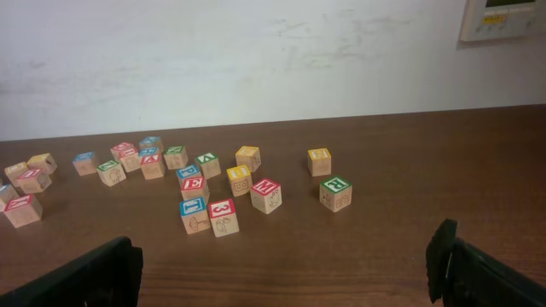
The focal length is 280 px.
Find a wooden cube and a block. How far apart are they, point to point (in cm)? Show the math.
Wooden cube: at (266, 197), depth ≈ 35.2 cm
Block: at (336, 188), depth ≈ 34.7 cm
Gap across the image ≈ 8.9 cm
Depth gap = 35.2 - 34.7 = 0.5 cm
Distance = sqrt(gap across the image^2 + depth gap^2) = sqrt(8.9^2 + 0.5^2) = 8.9 cm
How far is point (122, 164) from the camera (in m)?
0.497
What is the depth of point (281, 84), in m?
0.587
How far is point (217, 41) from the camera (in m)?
0.550
